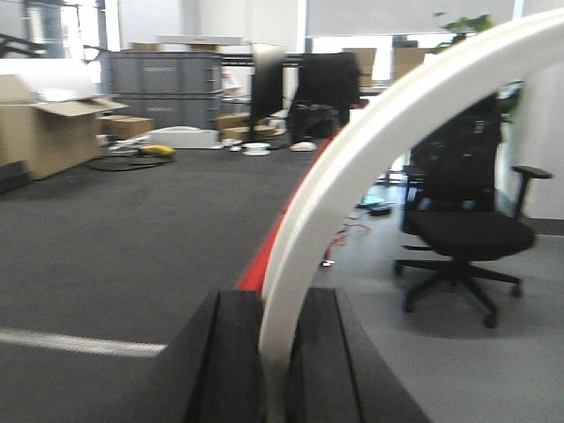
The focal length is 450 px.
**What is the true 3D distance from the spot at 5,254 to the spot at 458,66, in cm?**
~109.8 cm

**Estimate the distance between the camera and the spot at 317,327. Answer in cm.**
~9.8 cm

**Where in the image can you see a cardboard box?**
39,135

